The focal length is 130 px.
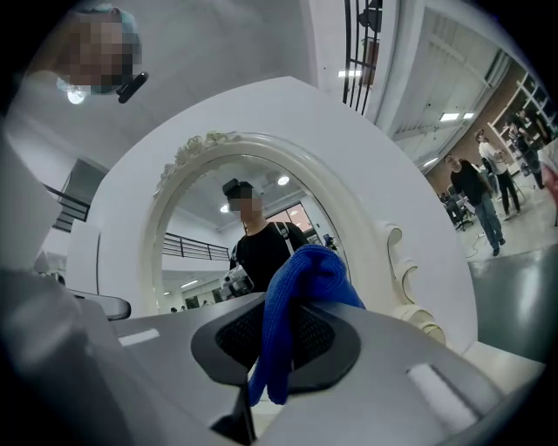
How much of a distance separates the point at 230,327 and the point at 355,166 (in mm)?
287

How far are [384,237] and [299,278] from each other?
0.491 ft

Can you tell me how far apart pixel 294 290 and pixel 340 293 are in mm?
37

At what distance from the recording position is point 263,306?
0.086 meters

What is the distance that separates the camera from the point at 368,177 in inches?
8.14

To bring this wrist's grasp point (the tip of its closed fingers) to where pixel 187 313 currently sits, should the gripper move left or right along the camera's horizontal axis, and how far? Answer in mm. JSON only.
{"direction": "left", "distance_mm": 45}

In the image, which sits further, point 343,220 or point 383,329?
point 343,220

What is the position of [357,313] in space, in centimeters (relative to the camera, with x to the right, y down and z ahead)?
(4.6, 5.1, 6.2)

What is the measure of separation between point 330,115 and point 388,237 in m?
0.358

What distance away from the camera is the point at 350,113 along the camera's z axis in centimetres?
29.3

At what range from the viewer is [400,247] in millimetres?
146

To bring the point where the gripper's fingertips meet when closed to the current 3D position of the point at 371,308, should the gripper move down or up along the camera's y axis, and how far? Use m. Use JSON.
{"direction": "down", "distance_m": 0.063}

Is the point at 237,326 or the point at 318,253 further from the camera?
the point at 318,253

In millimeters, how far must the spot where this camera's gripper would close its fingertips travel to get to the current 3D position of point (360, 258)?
139

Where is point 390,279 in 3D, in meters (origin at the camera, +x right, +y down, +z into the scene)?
(0.151, 0.072, 0.141)

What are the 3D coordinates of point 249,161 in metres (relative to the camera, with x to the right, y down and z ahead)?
(-0.073, -0.162, 0.307)

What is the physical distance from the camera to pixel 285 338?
0.261ft

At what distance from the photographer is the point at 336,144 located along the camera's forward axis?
0.806ft

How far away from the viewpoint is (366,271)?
16.0 centimetres

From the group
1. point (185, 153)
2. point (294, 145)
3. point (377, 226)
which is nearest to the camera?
point (377, 226)

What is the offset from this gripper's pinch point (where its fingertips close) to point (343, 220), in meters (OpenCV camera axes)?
(0.103, -0.061, 0.076)

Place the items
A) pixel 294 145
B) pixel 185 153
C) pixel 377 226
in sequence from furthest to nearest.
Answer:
1. pixel 185 153
2. pixel 294 145
3. pixel 377 226

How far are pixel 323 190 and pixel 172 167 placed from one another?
1.320 ft

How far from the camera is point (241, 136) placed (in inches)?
10.63

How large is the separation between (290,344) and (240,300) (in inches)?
2.07

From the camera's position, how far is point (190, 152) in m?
0.294

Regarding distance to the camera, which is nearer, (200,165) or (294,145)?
(294,145)
